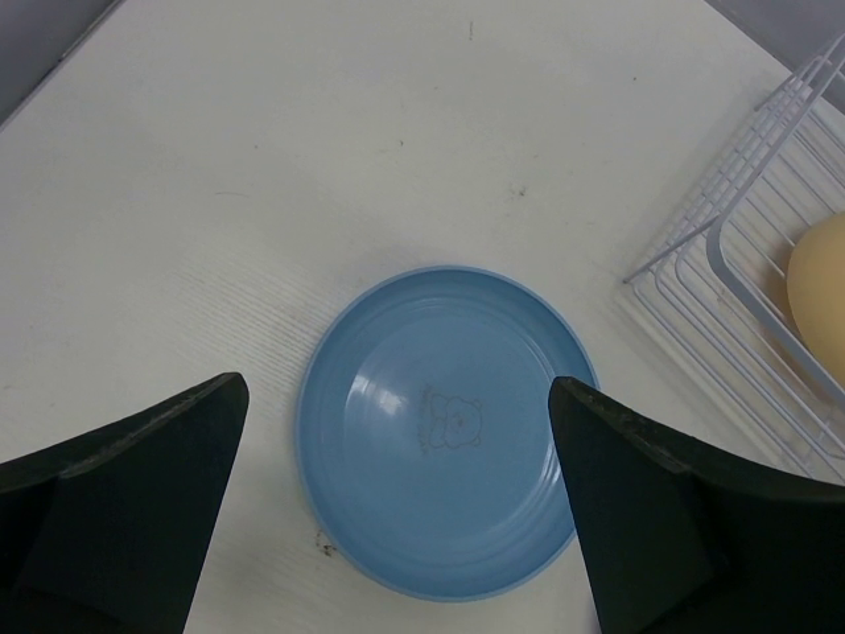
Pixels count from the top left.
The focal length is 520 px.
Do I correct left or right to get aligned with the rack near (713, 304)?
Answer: Right
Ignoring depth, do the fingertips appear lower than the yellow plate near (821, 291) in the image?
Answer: Yes
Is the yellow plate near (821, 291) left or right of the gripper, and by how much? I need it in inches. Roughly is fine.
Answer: Right 12 inches
